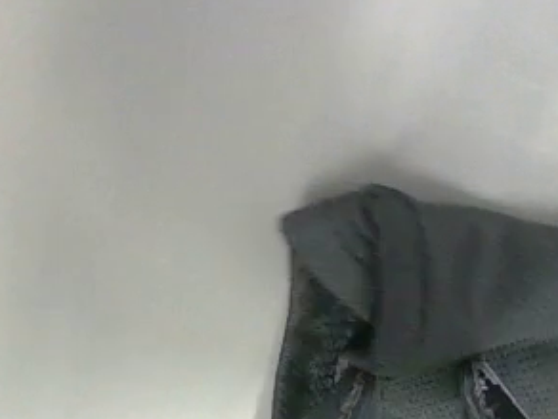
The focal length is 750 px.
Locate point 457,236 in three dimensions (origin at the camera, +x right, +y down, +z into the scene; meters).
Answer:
(0.032, 0.005, 0.129)

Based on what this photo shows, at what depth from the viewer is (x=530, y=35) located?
122mm

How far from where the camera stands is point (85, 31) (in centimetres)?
12.5

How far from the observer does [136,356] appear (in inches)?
5.83

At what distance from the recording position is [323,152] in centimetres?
13.1

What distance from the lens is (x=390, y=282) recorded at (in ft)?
0.43

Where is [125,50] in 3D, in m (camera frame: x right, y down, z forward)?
(-0.023, -0.025, 0.126)

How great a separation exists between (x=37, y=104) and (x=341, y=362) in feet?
0.22

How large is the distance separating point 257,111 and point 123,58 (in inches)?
0.87

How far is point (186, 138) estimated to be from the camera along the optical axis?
0.13 meters

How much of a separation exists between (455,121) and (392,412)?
5.9 centimetres

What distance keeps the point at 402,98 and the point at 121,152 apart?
4.8 centimetres

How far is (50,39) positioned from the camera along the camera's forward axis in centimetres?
12.6

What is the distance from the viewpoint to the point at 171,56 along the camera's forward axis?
0.13m

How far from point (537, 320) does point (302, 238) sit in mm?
48

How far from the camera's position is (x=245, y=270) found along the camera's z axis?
0.14 meters

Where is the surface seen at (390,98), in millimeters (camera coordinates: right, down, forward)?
(19, -19, 127)

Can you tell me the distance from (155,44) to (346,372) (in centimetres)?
6.5
